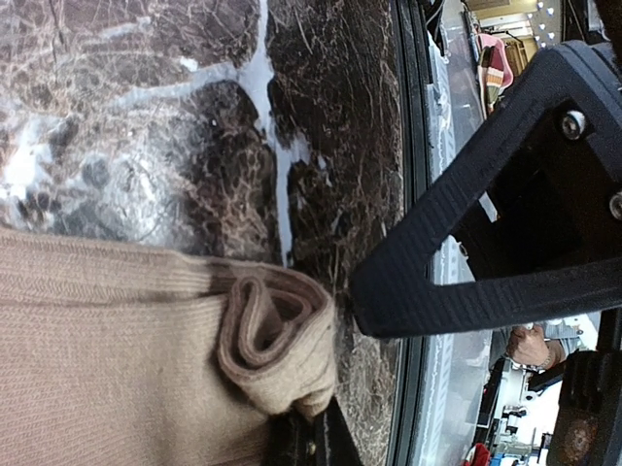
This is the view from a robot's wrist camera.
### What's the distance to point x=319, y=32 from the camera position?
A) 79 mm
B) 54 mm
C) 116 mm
C)

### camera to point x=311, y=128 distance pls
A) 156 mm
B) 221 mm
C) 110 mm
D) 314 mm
C)

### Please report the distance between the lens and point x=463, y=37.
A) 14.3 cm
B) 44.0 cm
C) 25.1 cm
B)

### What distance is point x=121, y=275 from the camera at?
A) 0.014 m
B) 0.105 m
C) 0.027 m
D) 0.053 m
D)

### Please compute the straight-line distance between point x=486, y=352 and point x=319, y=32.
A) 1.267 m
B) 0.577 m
B)

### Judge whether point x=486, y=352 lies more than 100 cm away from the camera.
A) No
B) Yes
A)

